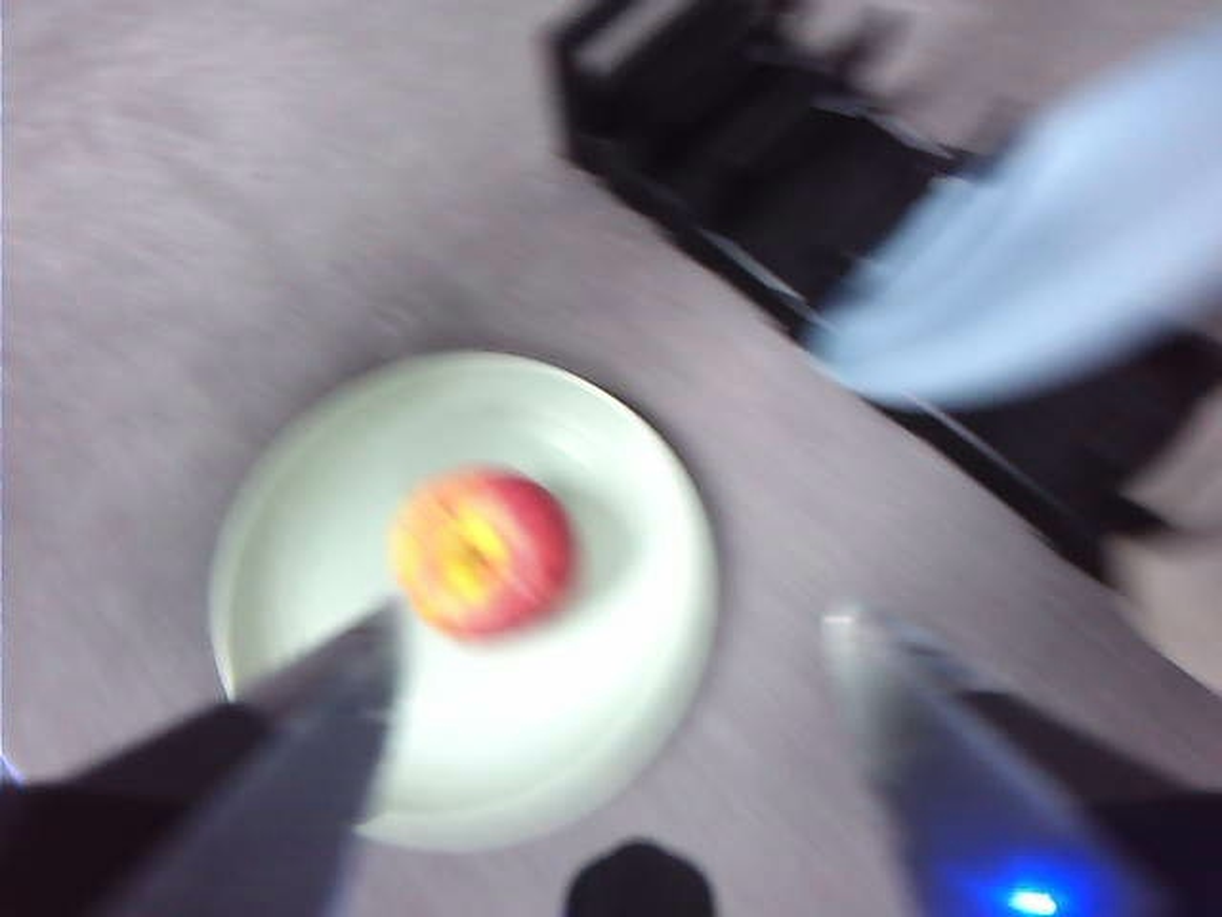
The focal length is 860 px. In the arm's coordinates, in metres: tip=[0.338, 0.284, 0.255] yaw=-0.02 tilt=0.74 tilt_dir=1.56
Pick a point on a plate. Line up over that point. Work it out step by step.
Plate: pixel (520, 730)
Where the gripper would land: (622, 724)
Offset right in the image ≈ -0.042 m
Offset up in the image ≈ -0.002 m
Image right, in the arm's axes = (cos(yaw), sin(yaw)) = (cos(-0.02), sin(-0.02)) = (1.000, -0.020)
Image up, in the arm's axes = (-sin(yaw), cos(yaw)) = (0.020, 1.000)
Move = offset right × image right + offset up × image up = -0.042 × (1.000, -0.020) + (-0.002) × (0.020, 1.000) = (-0.042, -0.001) m
New position = tip + move = (0.338, 0.284) + (-0.042, -0.001) = (0.296, 0.283) m
Distance to move = √((-0.042)² + (-0.001)²) = 0.042 m
Lined up already (within 0.02 m)? 0.042 ≥ 0.02, so no
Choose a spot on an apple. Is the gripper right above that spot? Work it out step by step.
Apple: pixel (482, 535)
Where the gripper would land: (622, 724)
Offset right in the image ≈ -0.055 m
Offset up in the image ≈ 0.066 m
Image right, in the arm's axes = (cos(yaw), sin(yaw)) = (cos(-0.02), sin(-0.02)) = (1.000, -0.020)
Image up, in the arm's axes = (-sin(yaw), cos(yaw)) = (0.020, 1.000)
Move = offset right × image right + offset up × image up = -0.055 × (1.000, -0.020) + 0.066 × (0.020, 1.000) = (-0.054, 0.067) m
New position = tip + move = (0.338, 0.284) + (-0.054, 0.067) = (0.284, 0.351) m
Distance to move = √((-0.054)² + 0.067²) = 0.086 m
Lined up (within 0.02 m)? 0.086 ≥ 0.02, so no
